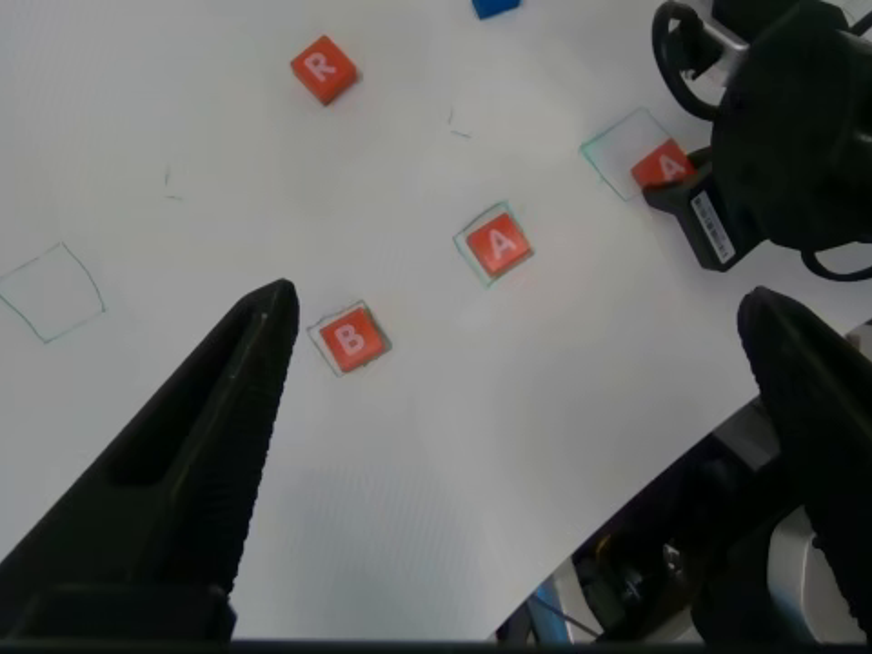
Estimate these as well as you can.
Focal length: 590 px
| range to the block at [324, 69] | 14 inches. |
